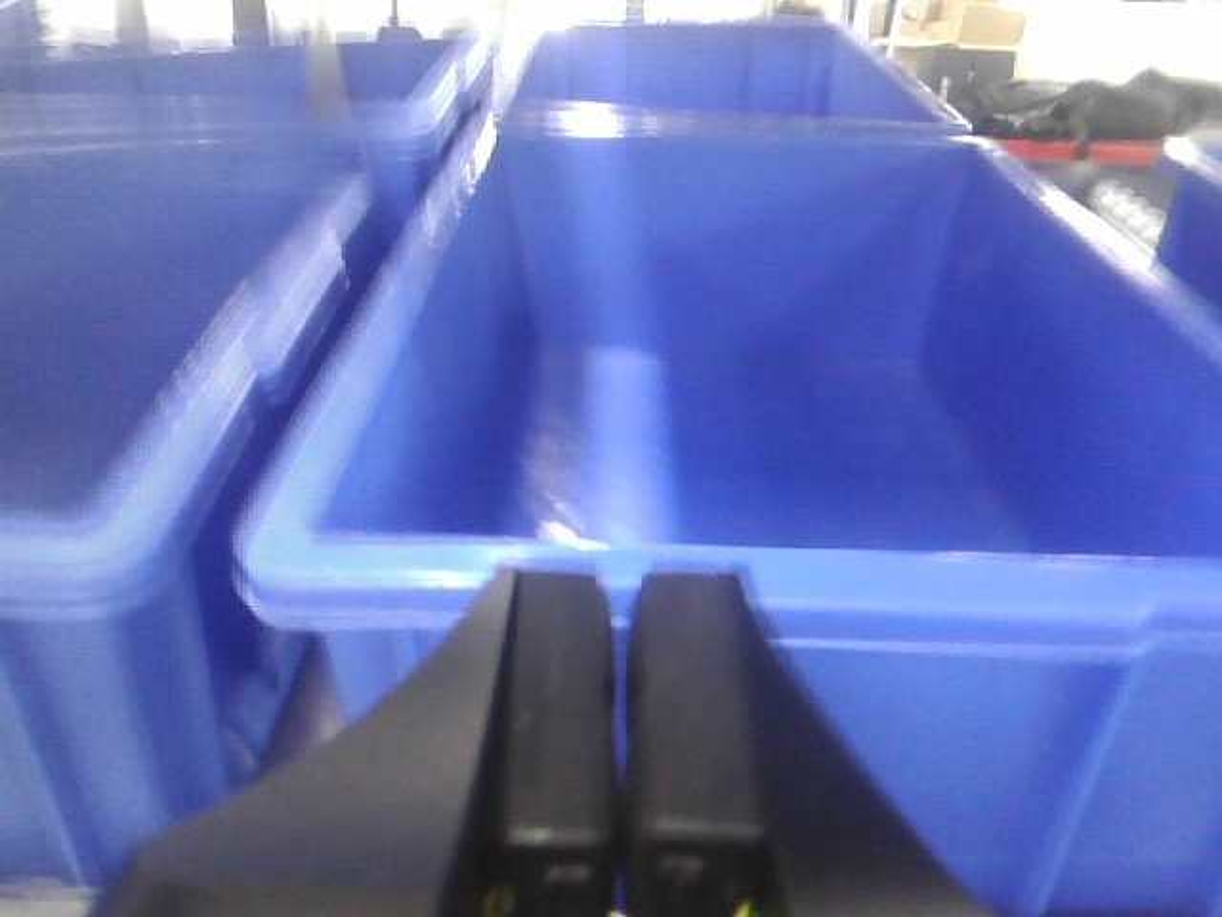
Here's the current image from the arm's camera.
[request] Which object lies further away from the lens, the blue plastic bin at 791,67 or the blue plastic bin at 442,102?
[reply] The blue plastic bin at 791,67
